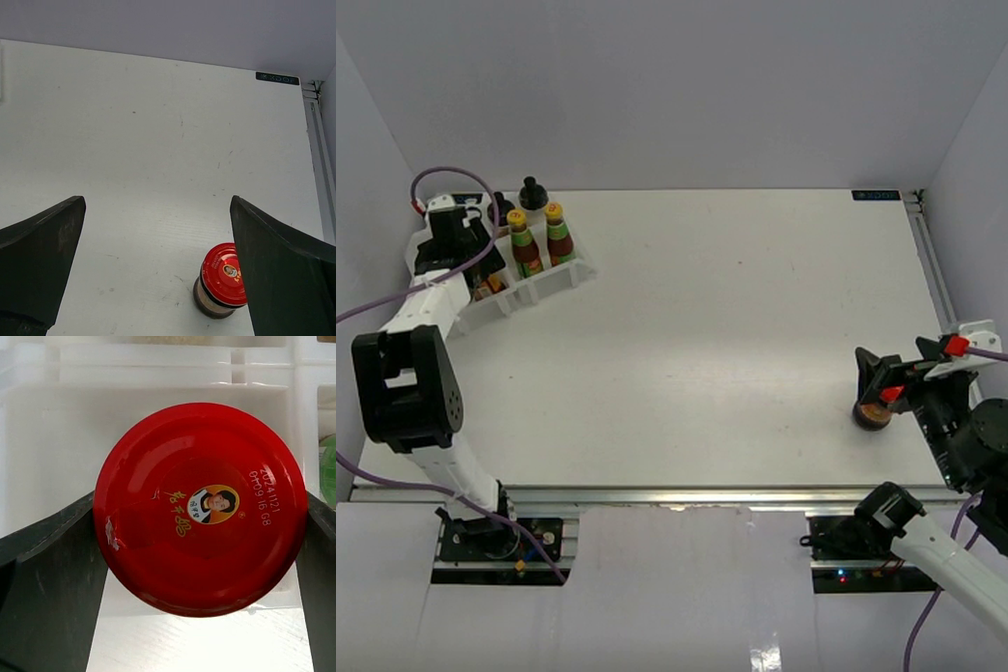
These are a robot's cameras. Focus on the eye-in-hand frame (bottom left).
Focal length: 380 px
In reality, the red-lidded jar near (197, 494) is 6.6 cm wide.
